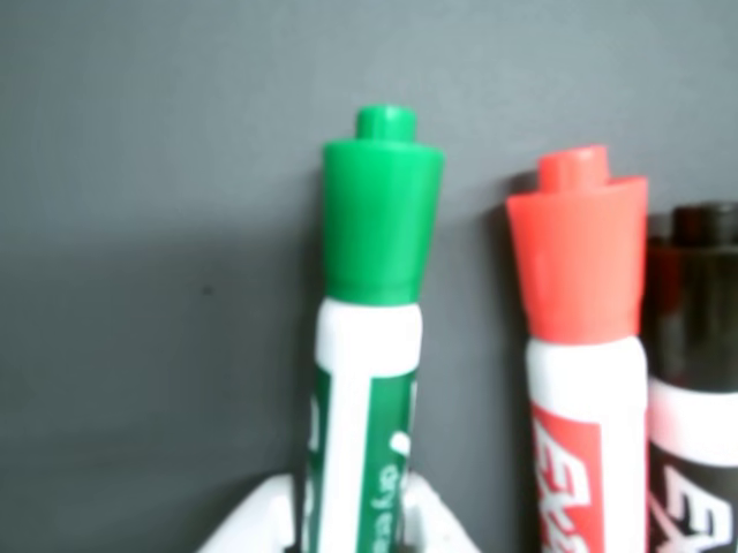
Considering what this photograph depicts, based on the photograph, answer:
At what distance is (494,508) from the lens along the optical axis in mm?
88

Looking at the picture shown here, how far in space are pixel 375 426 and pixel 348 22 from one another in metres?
0.064

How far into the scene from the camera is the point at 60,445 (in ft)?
0.282

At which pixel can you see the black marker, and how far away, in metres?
(697,369), 0.061 metres

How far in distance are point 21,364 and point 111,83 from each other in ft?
0.194

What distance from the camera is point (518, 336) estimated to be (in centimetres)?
7.8

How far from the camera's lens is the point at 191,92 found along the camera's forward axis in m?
0.067

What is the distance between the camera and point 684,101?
66 mm

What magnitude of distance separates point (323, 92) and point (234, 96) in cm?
1.5

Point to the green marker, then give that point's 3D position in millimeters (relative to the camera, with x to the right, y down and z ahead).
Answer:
[368,345], at (0, 9, 58)

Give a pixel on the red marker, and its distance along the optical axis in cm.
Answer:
[582, 345], 6.2 cm

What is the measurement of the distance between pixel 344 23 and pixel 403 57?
0.011 meters

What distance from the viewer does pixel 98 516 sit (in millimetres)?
91

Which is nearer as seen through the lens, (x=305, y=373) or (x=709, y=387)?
(x=709, y=387)

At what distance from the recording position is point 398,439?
6.4cm

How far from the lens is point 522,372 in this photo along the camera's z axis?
0.080 metres

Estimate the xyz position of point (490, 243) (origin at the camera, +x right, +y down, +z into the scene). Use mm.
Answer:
(23, -7, 73)

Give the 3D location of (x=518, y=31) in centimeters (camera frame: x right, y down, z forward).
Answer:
(2.4, -4.0, 6.4)
